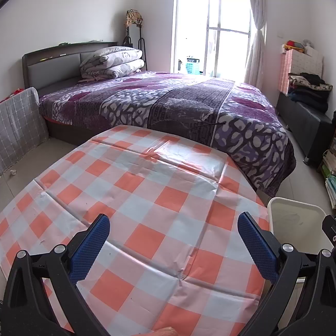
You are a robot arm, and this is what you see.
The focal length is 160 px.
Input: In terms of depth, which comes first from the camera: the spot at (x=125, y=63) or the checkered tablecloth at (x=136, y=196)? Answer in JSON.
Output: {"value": "checkered tablecloth at (x=136, y=196)"}
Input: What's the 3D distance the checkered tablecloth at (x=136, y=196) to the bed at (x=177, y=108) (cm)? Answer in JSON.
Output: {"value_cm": 38.1}
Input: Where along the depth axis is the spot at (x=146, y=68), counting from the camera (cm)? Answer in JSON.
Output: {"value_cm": 243.1}
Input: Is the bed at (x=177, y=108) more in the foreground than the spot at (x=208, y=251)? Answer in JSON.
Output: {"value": false}
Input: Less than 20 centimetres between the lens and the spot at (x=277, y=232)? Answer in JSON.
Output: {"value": false}
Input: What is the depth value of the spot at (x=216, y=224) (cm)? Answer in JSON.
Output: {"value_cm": 28.7}
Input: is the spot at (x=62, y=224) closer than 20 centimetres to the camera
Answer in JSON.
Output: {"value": false}
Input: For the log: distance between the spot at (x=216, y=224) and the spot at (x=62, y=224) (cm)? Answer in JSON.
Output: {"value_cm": 32.1}
